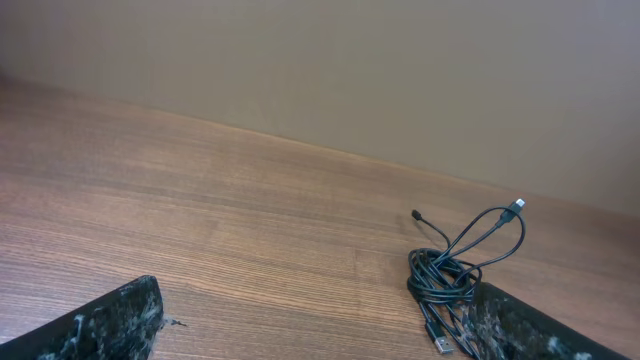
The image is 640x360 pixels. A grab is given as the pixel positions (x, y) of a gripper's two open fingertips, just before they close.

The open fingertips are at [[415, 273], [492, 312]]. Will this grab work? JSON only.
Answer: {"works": false, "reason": "finger_hits_object"}

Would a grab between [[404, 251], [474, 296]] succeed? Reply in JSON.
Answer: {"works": true}

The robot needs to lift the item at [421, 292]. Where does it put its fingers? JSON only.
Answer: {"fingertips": [[401, 253], [475, 292]]}

